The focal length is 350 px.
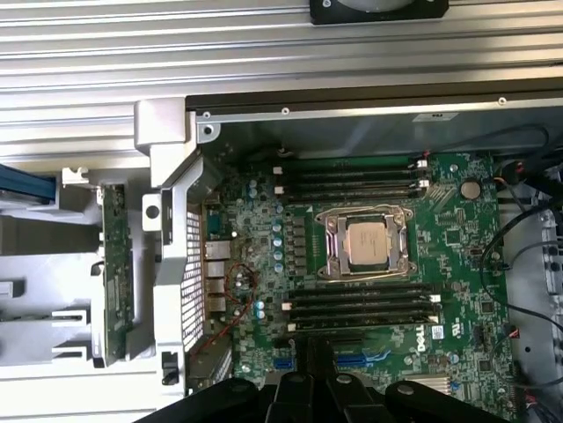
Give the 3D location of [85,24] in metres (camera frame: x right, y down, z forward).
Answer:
(-0.231, -0.226, 0.405)

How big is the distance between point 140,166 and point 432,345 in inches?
14.41

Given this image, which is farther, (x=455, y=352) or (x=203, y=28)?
(x=203, y=28)

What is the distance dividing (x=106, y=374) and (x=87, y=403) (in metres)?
0.035

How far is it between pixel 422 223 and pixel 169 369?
27.8 cm

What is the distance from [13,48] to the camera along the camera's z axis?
1.323ft

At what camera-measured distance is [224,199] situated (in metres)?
0.366

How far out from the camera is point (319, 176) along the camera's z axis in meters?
0.364

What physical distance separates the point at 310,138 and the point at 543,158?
0.884 ft

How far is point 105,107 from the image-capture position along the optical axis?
39.6cm

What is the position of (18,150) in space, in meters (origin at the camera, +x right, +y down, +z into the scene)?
(-0.301, -0.075, 0.394)

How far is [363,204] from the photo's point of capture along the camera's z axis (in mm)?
362

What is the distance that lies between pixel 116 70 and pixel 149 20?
0.233 ft

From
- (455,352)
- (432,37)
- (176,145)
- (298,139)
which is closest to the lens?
(176,145)

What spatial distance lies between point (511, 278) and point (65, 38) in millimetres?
574

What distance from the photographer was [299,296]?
0.352 meters

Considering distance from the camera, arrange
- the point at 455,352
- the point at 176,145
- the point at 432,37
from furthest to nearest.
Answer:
the point at 432,37 > the point at 455,352 > the point at 176,145

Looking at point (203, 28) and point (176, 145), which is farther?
point (203, 28)

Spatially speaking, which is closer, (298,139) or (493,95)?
(493,95)

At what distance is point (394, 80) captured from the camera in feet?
1.299

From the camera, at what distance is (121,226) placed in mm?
333

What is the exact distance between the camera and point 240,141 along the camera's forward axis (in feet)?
0.903

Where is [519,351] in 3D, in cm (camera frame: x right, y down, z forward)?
(25.3, 14.4, 36.3)
